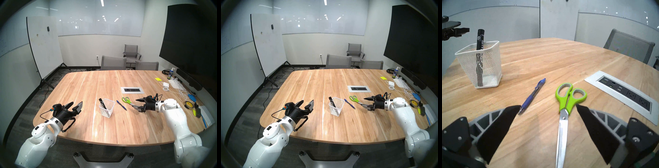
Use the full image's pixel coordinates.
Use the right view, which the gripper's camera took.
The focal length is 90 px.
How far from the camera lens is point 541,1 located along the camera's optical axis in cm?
156.6

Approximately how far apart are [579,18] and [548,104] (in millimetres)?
3053

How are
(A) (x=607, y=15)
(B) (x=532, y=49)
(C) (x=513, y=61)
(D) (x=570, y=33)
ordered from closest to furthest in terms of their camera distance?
(C) (x=513, y=61), (B) (x=532, y=49), (A) (x=607, y=15), (D) (x=570, y=33)

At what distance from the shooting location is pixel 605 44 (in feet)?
2.913

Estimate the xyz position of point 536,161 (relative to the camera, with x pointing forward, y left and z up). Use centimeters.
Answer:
(11.7, 1.9, -11.2)

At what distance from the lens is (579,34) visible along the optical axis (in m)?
2.605

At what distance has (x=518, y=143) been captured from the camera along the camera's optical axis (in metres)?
0.136

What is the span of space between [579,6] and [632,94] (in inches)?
120.65

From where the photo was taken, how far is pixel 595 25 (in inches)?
84.92

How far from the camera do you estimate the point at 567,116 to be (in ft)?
0.577

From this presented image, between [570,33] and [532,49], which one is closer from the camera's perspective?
[532,49]

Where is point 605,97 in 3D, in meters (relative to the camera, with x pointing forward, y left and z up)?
(0.233, -0.145, -0.037)

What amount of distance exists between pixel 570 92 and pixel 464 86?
12.47 inches

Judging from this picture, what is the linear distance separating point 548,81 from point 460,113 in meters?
0.240

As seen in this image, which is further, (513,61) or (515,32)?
(515,32)

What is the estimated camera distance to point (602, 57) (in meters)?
0.505

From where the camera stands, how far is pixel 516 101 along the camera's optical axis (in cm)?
20.9

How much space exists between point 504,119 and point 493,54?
0.188 metres

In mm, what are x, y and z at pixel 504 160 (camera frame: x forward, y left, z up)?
(112, 66, -113)

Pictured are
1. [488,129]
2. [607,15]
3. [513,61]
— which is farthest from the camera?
[607,15]

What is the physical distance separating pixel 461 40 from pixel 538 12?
1714 millimetres

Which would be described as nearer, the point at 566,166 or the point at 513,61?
the point at 566,166

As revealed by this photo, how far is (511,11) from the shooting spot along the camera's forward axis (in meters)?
1.553
